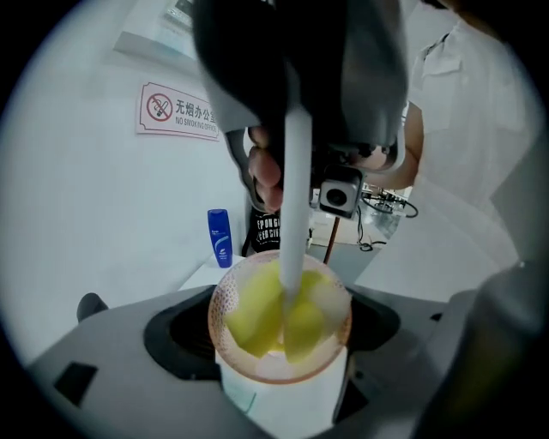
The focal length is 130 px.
How far does the camera sit from the brush at (293, 214) in mm? -> 52 millimetres
What distance separates the spot at (187, 263) from the camera in mm? -> 311 millimetres
From the camera, how far is the spot at (206, 278) in mm? -> 319 millimetres
Need depth of the spot at (174, 216) from the camera. Use mm. -> 267 millimetres
Compared with the spot at (156, 237), is the spot at (207, 197) farther from the camera? Yes or no? -> Yes
Which would the camera see as farther away: the spot at (211, 269) or the spot at (245, 231)? -> The spot at (245, 231)
dist the brush at (293, 214) to the spot at (156, 237) in mm? -> 324 millimetres
